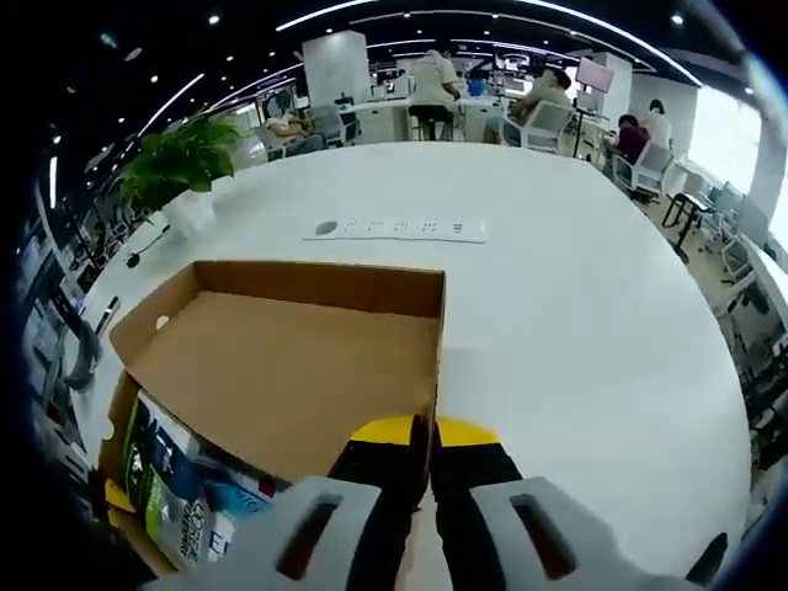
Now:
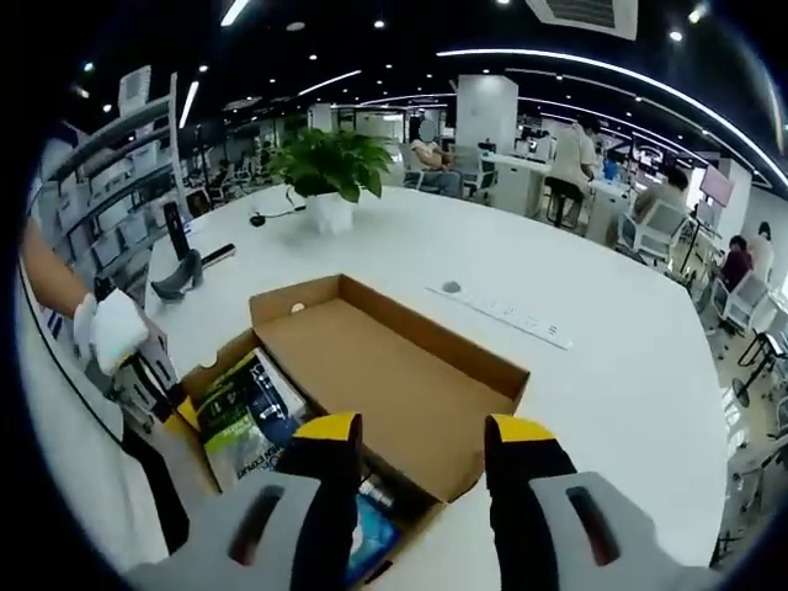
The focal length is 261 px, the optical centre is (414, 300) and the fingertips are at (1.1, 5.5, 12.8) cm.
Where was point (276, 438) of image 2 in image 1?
[183, 492]
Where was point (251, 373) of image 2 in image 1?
[141, 423]
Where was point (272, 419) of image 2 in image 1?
[172, 468]
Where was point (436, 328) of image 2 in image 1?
[315, 269]
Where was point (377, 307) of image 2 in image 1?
[245, 280]
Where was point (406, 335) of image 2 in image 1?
[289, 297]
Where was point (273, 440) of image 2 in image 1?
[182, 495]
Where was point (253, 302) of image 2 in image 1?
[113, 336]
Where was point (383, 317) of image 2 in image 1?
[256, 288]
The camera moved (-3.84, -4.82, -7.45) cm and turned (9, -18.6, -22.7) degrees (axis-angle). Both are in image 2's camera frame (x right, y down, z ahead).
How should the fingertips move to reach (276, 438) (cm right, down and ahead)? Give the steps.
In image 1: (183, 492)
Lens distortion: too large to triangulate
Depth by eye ~ 19.7 cm
Right of the camera ~ -13.2 cm
Down from the camera ~ 13.2 cm
From the fingertips = (right, down, depth) - fingertips = (-13.2, 13.2, 19.7) - (1.1, 5.5, 12.8) = (-14.3, 7.7, 6.9) cm
Would closing now pinch that exact spot? no
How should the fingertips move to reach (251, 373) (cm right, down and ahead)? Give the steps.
In image 1: (141, 423)
Lens distortion: too large to triangulate
Depth by eye ~ 25.3 cm
Right of the camera ~ -19.0 cm
Down from the camera ~ 8.6 cm
From the fingertips = (right, down, depth) - fingertips = (-19.0, 8.6, 25.3) - (1.1, 5.5, 12.8) = (-20.1, 3.1, 12.5) cm
Would closing now pinch that exact spot? no
